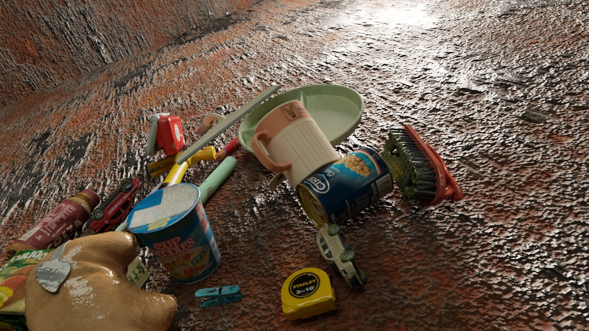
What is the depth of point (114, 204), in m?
0.73
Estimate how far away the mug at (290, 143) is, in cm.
59.5
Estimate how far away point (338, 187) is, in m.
0.53
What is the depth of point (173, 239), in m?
0.51
